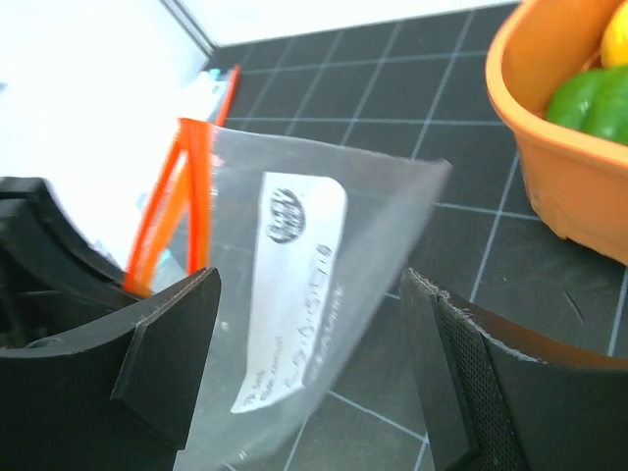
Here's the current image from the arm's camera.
Compute the depth of the point at (26, 306) in camera coordinates. Use centimetres.
Answer: I'd say 16.2 centimetres.
is the point at (568, 35) closer than 16 centimetres to the camera
Answer yes or no.
Answer: No.
The point at (406, 137) to the point at (169, 310), how far in centimetres?
Answer: Just about 41.6 centimetres.
Need depth of the point at (606, 337) from the camera. Use centimetres.
Answer: It's roughly 28.8 centimetres from the lens.
Figure out whether the point at (19, 266) or the point at (169, 310) is nearer the camera.
Answer: Going with the point at (169, 310).
Depth of the point at (129, 357) from the viewer in centimetres?
Answer: The camera is 8.0 centimetres from the point at (129, 357).
